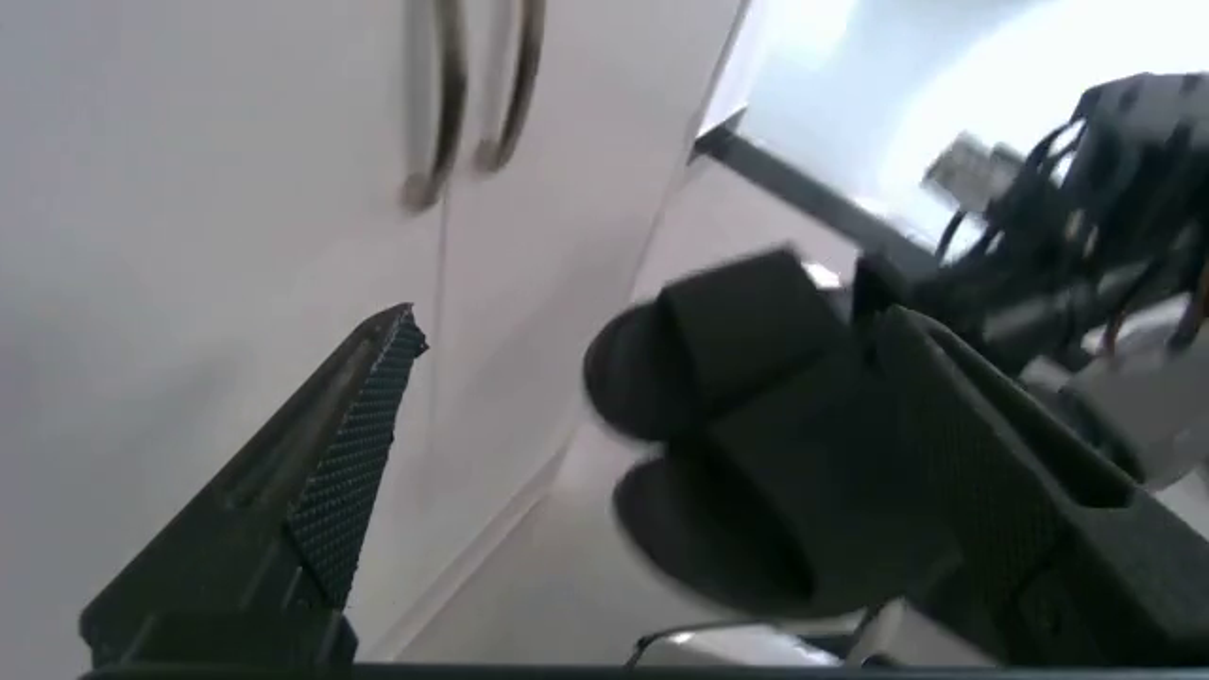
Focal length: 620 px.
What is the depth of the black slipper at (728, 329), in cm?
31.7
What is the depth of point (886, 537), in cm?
26.6
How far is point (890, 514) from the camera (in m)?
0.269
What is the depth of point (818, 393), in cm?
29.0
